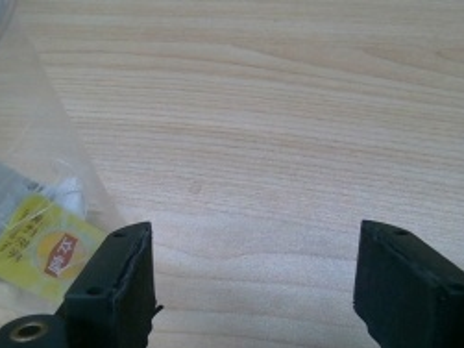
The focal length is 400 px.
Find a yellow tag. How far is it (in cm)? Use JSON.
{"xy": [48, 241], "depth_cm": 12.9}
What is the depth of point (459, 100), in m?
0.162
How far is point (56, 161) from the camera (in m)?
0.177
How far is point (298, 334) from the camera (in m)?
0.126
